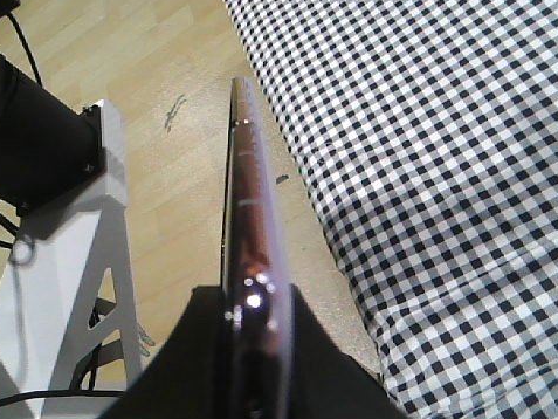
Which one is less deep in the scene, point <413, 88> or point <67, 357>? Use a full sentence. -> When point <413, 88> and point <67, 357> are compared by distance to the camera, the closer is point <67, 357>.
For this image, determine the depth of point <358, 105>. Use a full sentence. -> From where the picture was taken, point <358, 105> is about 0.722 metres away.
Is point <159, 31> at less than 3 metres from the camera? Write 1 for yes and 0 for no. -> 1
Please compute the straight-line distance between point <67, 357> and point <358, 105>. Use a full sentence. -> Point <358, 105> lies at a distance from point <67, 357> of about 0.448 metres.
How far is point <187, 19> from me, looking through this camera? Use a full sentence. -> The camera depth at point <187, 19> is 1.934 metres.
